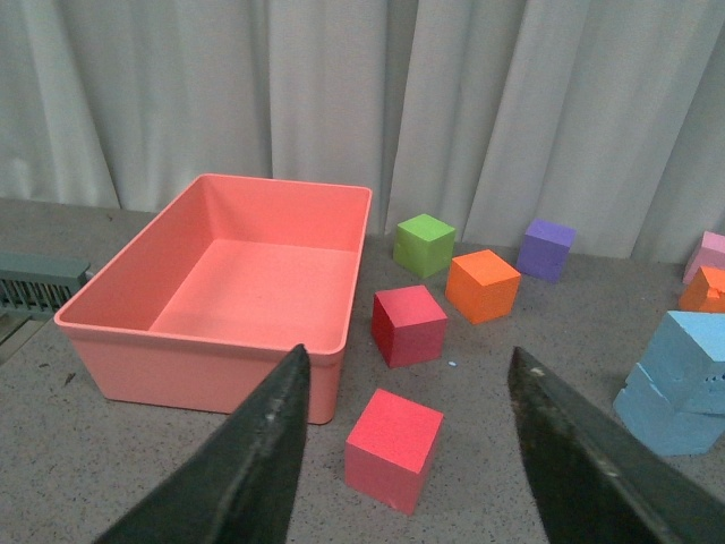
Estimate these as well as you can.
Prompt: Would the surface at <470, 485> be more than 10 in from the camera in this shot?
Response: yes

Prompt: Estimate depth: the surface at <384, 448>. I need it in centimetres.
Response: around 33.4 cm

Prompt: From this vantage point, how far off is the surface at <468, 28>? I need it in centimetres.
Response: around 56.3 cm

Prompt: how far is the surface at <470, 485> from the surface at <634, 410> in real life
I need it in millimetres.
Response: around 179 mm

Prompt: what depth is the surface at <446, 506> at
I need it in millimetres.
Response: around 358 mm

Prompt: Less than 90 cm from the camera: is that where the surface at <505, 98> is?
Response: yes

